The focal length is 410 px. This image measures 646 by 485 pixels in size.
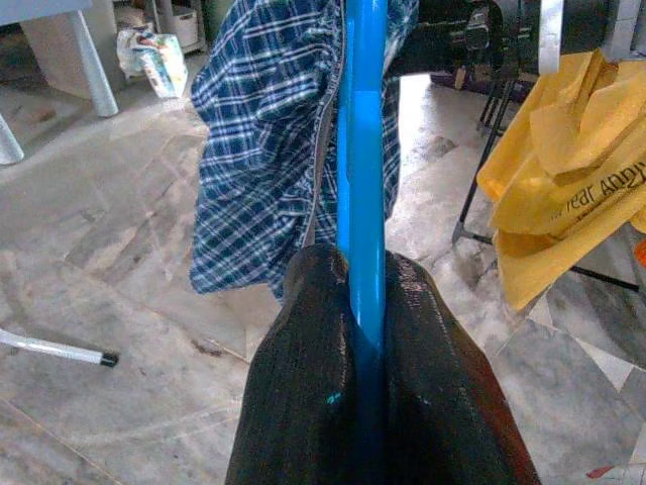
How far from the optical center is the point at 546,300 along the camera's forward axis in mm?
1112

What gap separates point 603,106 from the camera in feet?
1.800

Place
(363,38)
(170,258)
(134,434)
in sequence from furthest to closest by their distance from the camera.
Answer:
1. (170,258)
2. (134,434)
3. (363,38)

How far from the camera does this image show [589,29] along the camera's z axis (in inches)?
8.69

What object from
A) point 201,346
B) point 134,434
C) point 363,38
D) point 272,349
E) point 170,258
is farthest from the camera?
point 170,258

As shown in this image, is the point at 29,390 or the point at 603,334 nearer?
the point at 29,390

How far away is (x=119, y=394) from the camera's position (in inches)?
32.09

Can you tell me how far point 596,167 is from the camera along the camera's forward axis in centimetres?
61.0

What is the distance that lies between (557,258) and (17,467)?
100.7 cm

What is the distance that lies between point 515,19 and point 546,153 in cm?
51.0

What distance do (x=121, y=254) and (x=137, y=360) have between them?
328mm

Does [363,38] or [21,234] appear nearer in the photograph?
[363,38]

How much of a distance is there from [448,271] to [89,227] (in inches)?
39.57

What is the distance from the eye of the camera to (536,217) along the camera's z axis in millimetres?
746

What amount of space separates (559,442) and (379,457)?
967mm

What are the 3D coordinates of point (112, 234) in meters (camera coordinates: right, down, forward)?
(-0.584, -0.014, 1.124)

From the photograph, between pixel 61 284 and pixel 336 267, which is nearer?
pixel 336 267

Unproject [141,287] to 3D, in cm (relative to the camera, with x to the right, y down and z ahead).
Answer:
(-45.0, 11.6, 100.2)

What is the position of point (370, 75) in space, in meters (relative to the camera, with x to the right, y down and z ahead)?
(0.009, -0.034, 0.084)

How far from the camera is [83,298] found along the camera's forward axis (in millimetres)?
965

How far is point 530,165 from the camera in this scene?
2.418 ft

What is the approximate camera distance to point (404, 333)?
65 mm
